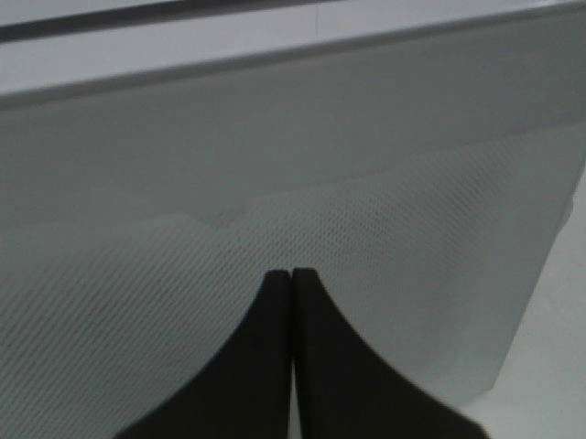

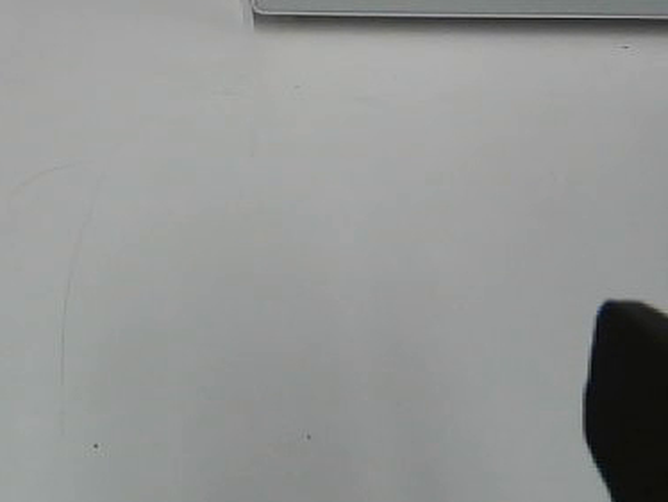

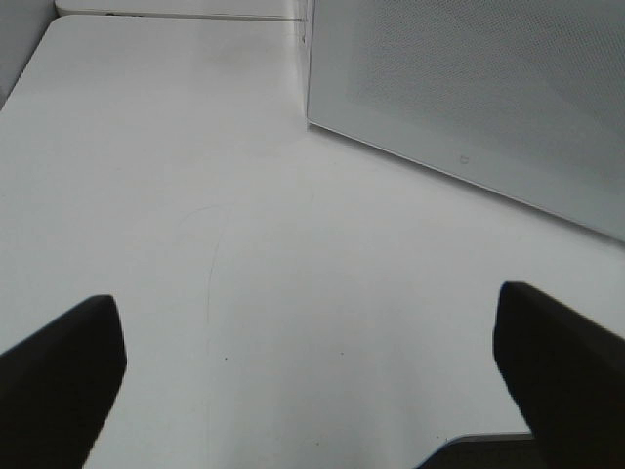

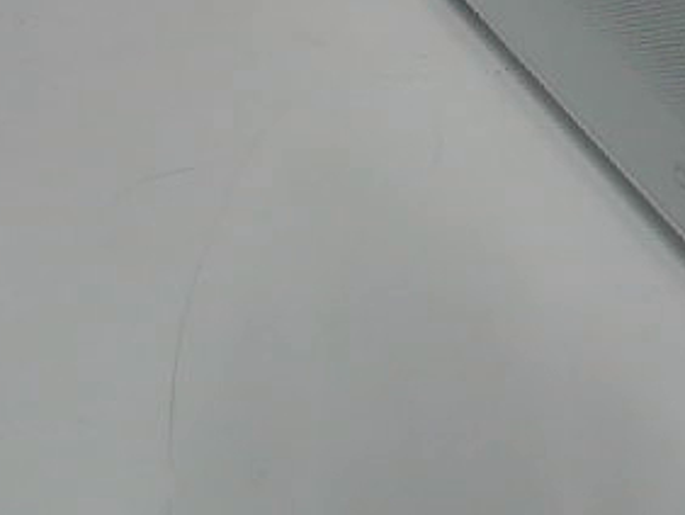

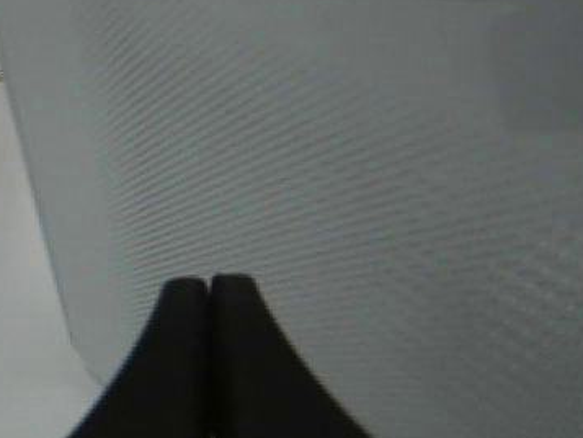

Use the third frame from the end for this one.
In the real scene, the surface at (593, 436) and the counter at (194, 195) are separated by 43.4 cm, point to point.
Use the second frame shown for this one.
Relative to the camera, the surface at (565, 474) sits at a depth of 38.2 cm.
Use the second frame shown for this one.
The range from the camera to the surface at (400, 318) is 41.9 cm.
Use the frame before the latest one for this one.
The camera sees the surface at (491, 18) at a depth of 50.7 cm.
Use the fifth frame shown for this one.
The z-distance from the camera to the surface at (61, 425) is 33.4 cm.
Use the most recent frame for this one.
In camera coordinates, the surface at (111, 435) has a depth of 7.9 cm.
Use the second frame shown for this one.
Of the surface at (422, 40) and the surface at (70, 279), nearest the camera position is the surface at (70, 279).
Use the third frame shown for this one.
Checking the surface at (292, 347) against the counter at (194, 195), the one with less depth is the surface at (292, 347).
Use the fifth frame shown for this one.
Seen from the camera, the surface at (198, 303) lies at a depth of 10.9 cm.
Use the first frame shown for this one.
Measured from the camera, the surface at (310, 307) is 9.5 cm away.
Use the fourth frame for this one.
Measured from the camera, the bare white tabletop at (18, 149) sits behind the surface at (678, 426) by 8.0 cm.
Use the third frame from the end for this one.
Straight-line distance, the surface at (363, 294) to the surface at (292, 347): 7.7 cm.
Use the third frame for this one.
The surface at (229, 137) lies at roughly 54.1 cm from the camera.
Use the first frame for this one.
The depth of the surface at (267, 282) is 10.9 cm.
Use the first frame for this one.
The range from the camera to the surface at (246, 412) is 6.2 cm.
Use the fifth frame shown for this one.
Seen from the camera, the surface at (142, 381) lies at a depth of 8.9 cm.
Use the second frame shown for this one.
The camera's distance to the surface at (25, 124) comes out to 47.0 cm.
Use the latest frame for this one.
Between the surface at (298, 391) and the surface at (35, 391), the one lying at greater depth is the surface at (35, 391).
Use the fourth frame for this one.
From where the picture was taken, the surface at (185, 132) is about 48.4 cm away.
